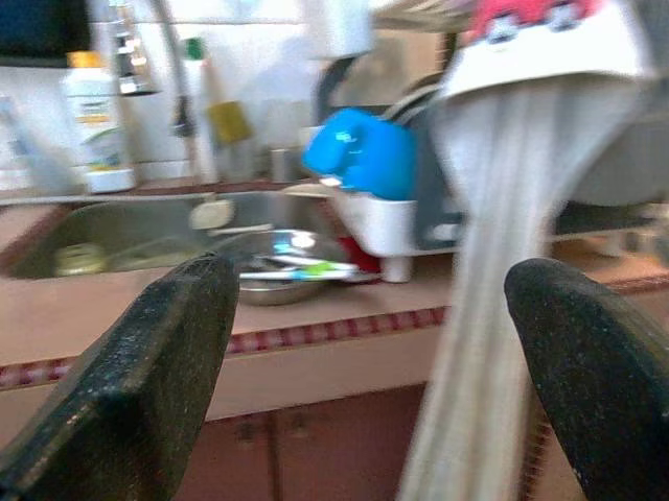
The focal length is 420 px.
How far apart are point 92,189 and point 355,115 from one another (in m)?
0.487

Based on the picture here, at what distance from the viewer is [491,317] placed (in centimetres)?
34.1

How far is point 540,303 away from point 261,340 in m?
0.283

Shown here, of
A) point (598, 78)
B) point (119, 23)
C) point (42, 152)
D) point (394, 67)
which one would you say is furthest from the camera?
point (394, 67)

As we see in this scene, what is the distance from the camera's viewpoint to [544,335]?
85 millimetres

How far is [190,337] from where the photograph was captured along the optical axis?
0.071 meters

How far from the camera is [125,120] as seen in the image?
2.287ft

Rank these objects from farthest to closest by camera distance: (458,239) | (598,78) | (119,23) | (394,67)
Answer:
(394,67) > (119,23) > (458,239) > (598,78)

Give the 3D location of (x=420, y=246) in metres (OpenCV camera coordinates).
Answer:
(0.076, 0.000, 0.370)

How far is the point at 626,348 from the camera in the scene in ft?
0.203

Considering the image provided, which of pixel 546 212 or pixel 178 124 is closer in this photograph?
pixel 546 212

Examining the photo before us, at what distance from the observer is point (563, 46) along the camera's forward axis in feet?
0.883

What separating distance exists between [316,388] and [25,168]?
0.578 m

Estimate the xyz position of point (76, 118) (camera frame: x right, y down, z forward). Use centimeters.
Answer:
(-40.1, -19.9, 64.5)

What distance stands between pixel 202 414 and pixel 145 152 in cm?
77.4

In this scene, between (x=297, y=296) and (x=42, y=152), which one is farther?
(x=42, y=152)

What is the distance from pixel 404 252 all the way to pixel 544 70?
0.571 ft

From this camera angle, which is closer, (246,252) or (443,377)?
(443,377)

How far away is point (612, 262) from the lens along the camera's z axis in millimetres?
454

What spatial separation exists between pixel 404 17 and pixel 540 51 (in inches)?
9.53

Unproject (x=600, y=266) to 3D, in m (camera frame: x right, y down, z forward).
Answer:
(0.283, 0.022, 0.443)

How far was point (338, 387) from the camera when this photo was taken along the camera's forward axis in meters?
0.368

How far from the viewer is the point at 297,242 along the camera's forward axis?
444 millimetres
